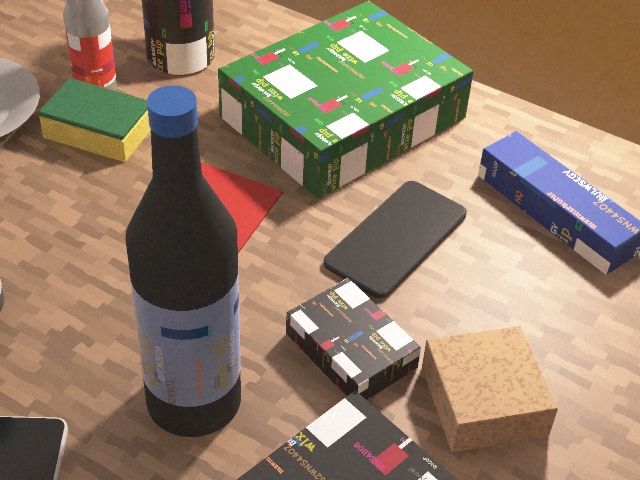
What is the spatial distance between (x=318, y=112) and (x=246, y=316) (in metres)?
0.221

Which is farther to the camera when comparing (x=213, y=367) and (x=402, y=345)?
(x=402, y=345)

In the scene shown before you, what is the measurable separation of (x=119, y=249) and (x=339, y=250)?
199 mm

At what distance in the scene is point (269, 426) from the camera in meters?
0.860

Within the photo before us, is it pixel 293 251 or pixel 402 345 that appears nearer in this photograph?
pixel 402 345

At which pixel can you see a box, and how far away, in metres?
(343, 96), 1.058 metres

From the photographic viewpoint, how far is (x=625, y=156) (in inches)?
43.55

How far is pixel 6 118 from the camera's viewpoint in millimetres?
1104

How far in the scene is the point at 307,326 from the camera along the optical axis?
2.937ft

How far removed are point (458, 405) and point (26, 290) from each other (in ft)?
1.273

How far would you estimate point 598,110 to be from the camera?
2.647 m

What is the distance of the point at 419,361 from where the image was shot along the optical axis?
2.988ft

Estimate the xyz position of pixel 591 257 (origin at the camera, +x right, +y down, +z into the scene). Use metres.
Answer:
(0.247, 0.016, 0.993)

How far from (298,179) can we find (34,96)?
0.944ft

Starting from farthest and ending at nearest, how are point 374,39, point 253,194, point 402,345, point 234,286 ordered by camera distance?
1. point 374,39
2. point 253,194
3. point 402,345
4. point 234,286

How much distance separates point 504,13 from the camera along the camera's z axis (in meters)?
2.926

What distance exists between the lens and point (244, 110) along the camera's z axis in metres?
1.078

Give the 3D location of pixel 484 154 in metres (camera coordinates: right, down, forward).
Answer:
(0.159, -0.083, 1.053)
